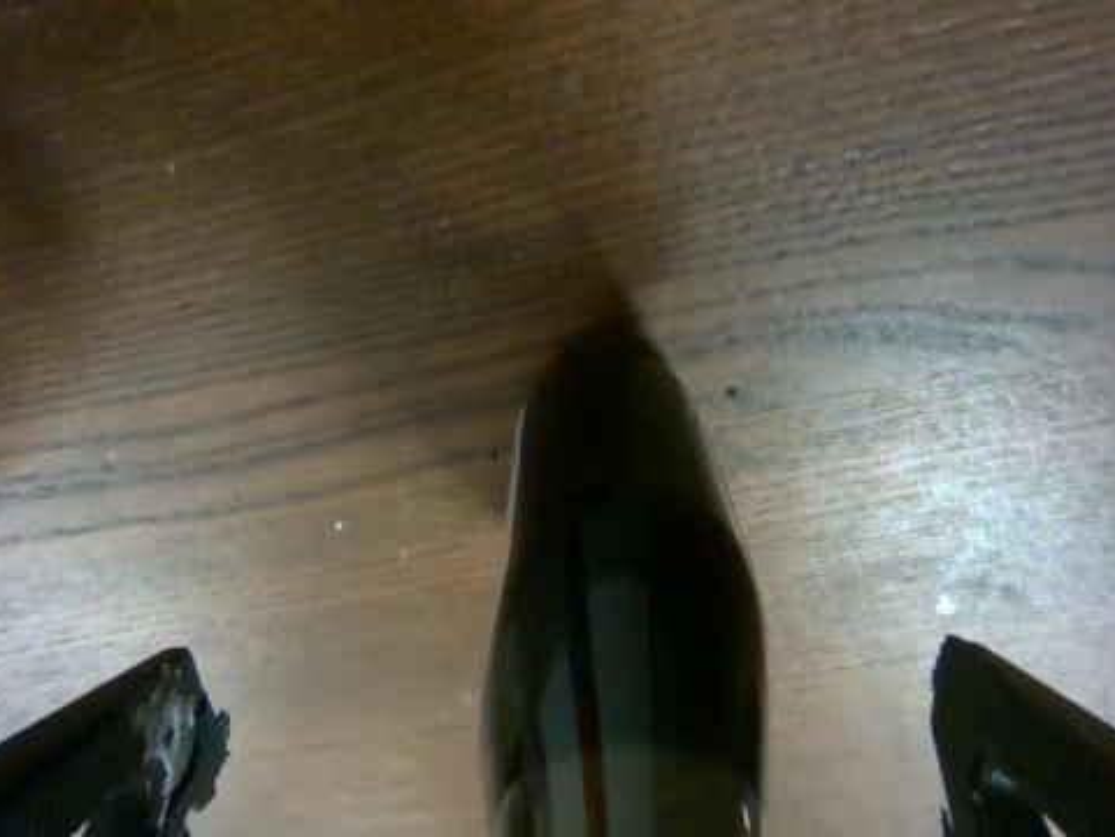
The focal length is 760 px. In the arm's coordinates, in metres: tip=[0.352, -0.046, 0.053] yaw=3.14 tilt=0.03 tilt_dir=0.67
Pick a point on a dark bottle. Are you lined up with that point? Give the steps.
Dark bottle: pixel (626, 689)
Spot straight below the gripper: (547, 459)
Error right in the picture ≈ 0.009 m
Error up in the picture ≈ 0.014 m (measured parallel to the ground, though from here the point appears below the landing spot)
Picture right, in the arm's axes = (cos(yaw), sin(yaw)) = (cos(3.14), sin(3.14)) = (-1.000, 0.002)
Picture up, in the arm's axes = (-sin(yaw), cos(yaw)) = (-0.002, -1.000)
Move = error right × picture right + error up × picture up = 0.009 × (-1.000, 0.002) + 0.014 × (-0.002, -1.000) = (-0.009, -0.014) m
Goal = tip + move = (0.352, -0.046) + (-0.009, -0.014) = (0.343, -0.060) m
Length of the move = √((-0.009)² + (-0.014)²) = 0.017 m
Lined up (within 0.02 m)? 0.017 < 0.02, so yes
